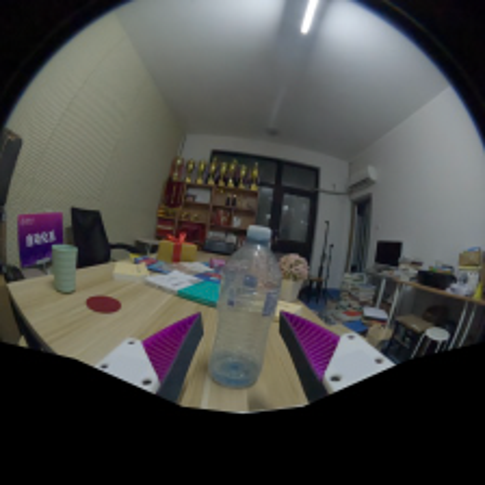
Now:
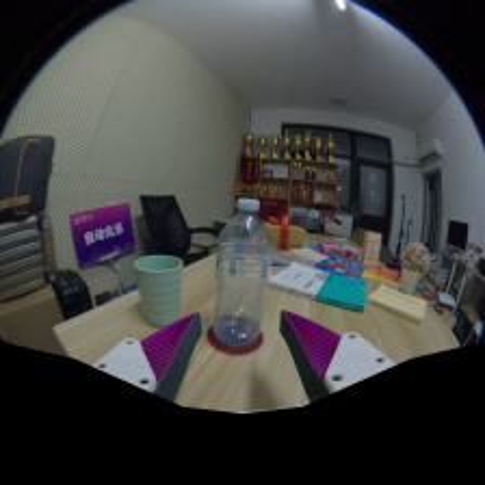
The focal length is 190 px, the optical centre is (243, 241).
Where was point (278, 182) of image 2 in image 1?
[199, 207]
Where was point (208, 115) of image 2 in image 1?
[144, 136]
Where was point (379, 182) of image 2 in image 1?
[303, 210]
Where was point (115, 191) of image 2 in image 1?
[53, 200]
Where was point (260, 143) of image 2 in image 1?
[188, 168]
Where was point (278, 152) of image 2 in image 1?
[203, 178]
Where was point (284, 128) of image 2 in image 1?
[213, 155]
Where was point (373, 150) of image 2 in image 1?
[299, 179]
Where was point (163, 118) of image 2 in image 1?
[104, 134]
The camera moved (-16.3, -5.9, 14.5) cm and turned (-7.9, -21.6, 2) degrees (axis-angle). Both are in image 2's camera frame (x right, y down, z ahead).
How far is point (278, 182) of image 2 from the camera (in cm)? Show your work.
Match in image 1: (199, 207)
Lens distortion: small
Without the rotation = (199, 207) rotated by (7.9, 21.6, -2) degrees = (270, 180)
Parallax in x = 270 - 278 = -8 px, too small to triangulate
Depth ≈ 324.5 cm
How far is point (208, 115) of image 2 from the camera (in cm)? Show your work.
Match in image 1: (144, 136)
Lens distortion: too large to triangulate
Depth ≈ 217.2 cm
